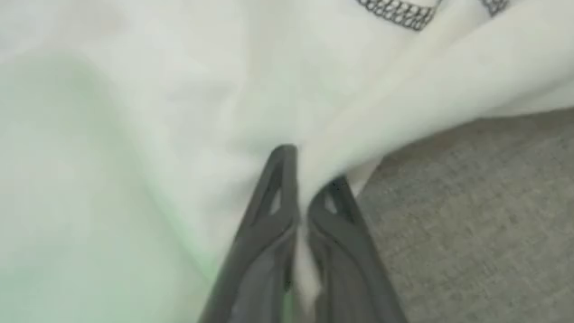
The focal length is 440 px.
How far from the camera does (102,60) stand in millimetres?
108

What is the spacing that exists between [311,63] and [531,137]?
55mm

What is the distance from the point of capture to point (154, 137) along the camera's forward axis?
0.338ft

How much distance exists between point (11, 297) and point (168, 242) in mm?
36

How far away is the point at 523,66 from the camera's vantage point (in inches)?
3.51

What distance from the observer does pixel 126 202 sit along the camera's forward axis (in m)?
0.103

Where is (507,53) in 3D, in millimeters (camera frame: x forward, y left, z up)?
(89, -45, 22)

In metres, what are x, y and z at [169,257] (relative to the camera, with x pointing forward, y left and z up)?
(0.098, 0.026, -0.021)

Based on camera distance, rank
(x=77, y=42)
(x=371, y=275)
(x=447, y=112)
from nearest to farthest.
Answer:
(x=371, y=275) → (x=447, y=112) → (x=77, y=42)

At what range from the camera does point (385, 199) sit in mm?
98

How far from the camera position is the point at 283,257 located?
0.255 ft

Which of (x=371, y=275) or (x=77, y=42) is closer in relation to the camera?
(x=371, y=275)

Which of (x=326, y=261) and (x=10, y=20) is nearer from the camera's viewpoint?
(x=326, y=261)

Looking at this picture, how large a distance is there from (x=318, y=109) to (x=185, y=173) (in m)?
0.035

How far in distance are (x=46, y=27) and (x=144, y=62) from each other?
0.031 m

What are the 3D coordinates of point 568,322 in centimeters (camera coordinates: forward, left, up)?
(8.8, -5.5, -3.2)

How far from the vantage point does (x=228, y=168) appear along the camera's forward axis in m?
0.102

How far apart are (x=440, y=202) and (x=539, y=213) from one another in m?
0.021

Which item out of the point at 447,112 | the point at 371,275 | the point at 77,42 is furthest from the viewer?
the point at 77,42

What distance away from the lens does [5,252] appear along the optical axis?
0.323 feet

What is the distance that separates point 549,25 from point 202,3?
3.37 inches

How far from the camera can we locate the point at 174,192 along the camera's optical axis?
99mm
